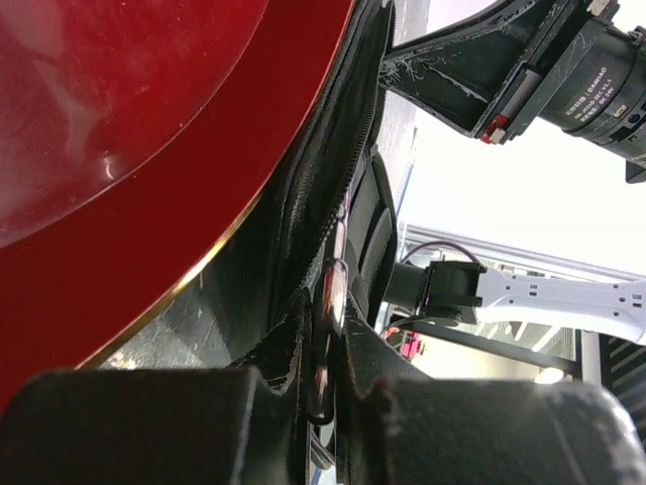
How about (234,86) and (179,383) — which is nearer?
(179,383)

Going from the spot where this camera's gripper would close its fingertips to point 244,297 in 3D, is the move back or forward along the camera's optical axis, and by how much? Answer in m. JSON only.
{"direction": "forward", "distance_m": 0.020}

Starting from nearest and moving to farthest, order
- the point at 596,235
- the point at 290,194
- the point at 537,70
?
the point at 290,194 → the point at 537,70 → the point at 596,235

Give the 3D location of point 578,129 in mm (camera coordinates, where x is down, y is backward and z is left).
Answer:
(-72, -246, -157)

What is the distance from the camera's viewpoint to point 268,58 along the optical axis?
0.381 feet

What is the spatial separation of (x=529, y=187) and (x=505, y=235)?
0.14 metres

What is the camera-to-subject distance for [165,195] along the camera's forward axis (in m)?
0.09

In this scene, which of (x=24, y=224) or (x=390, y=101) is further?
(x=390, y=101)

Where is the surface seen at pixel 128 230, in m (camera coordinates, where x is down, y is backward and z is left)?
(-0.003, -0.077, 0.039)

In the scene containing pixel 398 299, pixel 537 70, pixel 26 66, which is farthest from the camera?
pixel 398 299

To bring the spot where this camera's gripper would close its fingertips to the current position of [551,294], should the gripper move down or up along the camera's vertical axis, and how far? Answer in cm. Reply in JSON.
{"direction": "down", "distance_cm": 4.4}

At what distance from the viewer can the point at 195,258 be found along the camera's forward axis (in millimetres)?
76

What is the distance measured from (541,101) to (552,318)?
13.76 inches

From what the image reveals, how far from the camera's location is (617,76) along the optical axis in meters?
0.22

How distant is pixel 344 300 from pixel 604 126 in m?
0.22

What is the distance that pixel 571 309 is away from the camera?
0.47 metres

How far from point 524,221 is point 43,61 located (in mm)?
855

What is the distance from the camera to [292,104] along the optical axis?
10.9cm

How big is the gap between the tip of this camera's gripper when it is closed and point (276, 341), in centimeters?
5.8

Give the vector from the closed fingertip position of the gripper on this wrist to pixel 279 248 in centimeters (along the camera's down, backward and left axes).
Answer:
(-1.7, -0.2, 1.7)

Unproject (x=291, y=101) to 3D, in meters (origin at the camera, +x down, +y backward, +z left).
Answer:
(-0.040, -0.110, 0.010)

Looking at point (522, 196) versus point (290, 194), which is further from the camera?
point (522, 196)

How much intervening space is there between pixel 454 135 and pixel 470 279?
1.003ft

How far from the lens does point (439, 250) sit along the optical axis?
33.97 inches

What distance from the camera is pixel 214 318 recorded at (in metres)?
0.15

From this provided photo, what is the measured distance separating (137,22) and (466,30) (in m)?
0.21

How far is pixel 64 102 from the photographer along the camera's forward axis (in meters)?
0.07
